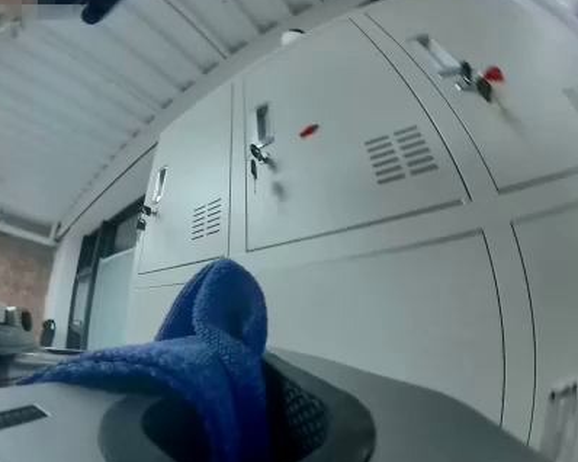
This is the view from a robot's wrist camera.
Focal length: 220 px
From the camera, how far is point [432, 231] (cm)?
It's roughly 20.6 cm from the lens.

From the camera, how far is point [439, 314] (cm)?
It's roughly 18.0 cm from the lens.

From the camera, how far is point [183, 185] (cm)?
It's roughly 41.6 cm from the lens.

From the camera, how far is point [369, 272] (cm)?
It's roughly 22.0 cm from the lens.

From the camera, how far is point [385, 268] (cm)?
It's roughly 21.4 cm from the lens.

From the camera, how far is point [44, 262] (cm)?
It's roughly 238.4 cm from the lens.

